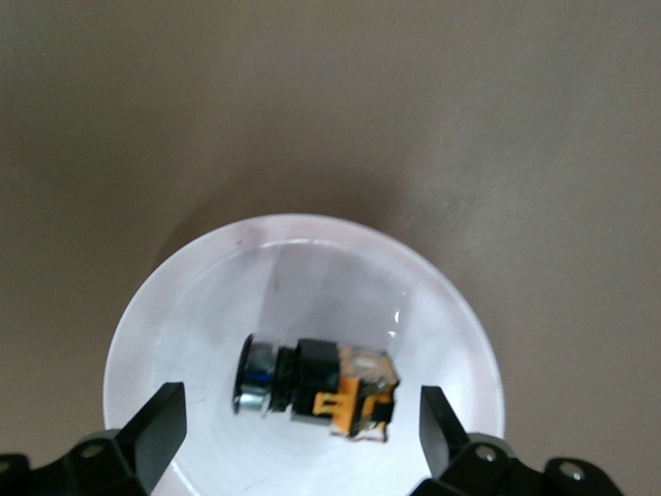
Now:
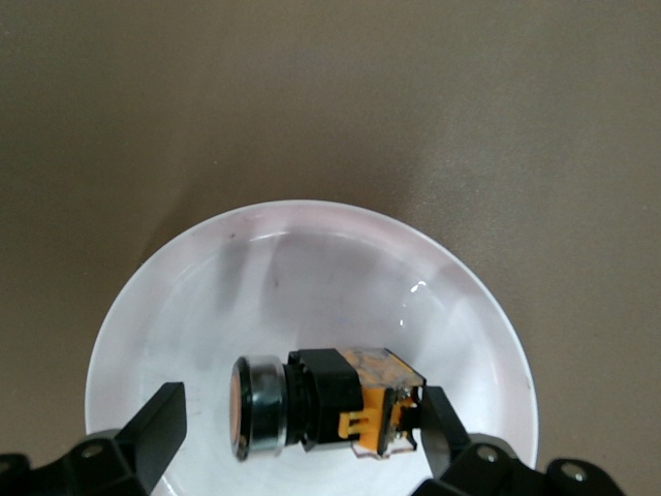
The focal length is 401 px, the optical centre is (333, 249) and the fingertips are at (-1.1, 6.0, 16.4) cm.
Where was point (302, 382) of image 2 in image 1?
[293, 362]
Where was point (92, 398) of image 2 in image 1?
[110, 381]
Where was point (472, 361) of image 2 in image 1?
[448, 362]
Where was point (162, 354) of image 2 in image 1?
[173, 345]
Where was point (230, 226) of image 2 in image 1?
[237, 235]
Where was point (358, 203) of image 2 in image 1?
[353, 218]
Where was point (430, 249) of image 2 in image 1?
[414, 263]
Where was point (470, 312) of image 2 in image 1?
[449, 320]
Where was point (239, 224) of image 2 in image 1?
[245, 233]
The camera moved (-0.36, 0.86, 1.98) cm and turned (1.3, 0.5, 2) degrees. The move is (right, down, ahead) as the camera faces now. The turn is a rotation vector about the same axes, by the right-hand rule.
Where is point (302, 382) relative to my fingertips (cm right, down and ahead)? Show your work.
Same point in image 1: (293, 362)
Lens distortion: small
With the camera's turn undone = (293, 362) rotated by (-1.3, -0.5, -2) degrees = (293, 373)
Parallax in x = 293 - 302 = -9 px, too small to triangulate
Estimated depth ≈ 13.9 cm
Right of the camera = (x - centre x) × depth / focal length = (302 - 333) × 13.9 / 401 = -1.1 cm
Down from the camera = (y - centre y) × depth / focal length = (382 - 249) × 13.9 / 401 = 4.6 cm
Offset = (right, down, depth) - fingertips = (-1.1, 4.6, 13.9) - (-1.1, 6.0, 16.4) = (0.0, -1.4, -2.5) cm
Between the fingers? maybe
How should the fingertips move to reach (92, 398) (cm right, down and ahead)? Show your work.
Same point in image 1: (110, 381)
Lens distortion: small
With the camera's turn undone = (110, 381) rotated by (-1.3, -0.5, -2) degrees = (109, 400)
Parallax in x = 109 - 92 = 17 px
Pixels from centre = 109 - 333 = -224 px
Depth = (focal length × move right - pixels from centre × move ahead) / parallax = (401 × (-0.36) - (-224) × 1.98) / 17 = (-144.36 - (-443.52)) / 17 = 299.16 / 17 = 17.6 cm
Right of the camera = (x - centre x) × depth / focal length = (92 - 333) × 17.6 / 401 = -10.6 cm
Down from the camera = (y - centre y) × depth / focal length = (398 - 249) × 17.6 / 401 = 6.5 cm
Offset = (right, down, depth) - fingertips = (-10.6, 6.5, 17.6) - (-1.1, 6.0, 16.4) = (-9.5, 0.5, 1.2) cm
Between the fingers? no
